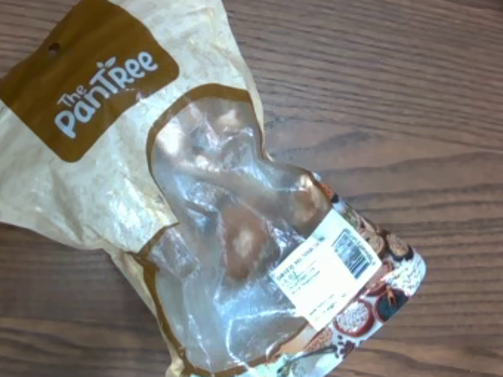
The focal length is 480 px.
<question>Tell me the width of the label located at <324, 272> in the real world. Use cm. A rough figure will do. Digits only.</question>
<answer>5</answer>
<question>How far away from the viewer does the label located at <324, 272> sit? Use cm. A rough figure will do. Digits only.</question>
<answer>23</answer>
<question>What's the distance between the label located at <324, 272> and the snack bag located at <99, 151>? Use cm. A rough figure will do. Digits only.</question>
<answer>12</answer>
